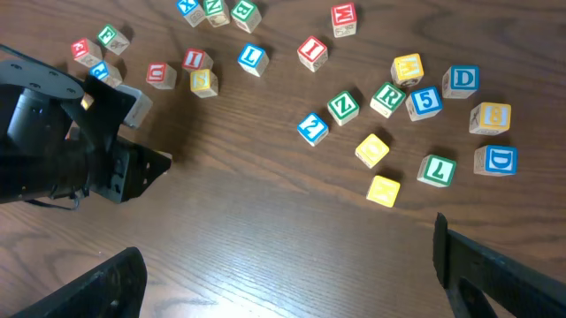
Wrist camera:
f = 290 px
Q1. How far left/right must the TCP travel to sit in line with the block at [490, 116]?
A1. 241mm right.

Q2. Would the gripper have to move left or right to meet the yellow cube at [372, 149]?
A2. Right.

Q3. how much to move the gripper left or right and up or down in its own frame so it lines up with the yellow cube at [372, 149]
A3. 111mm right; 65mm down.

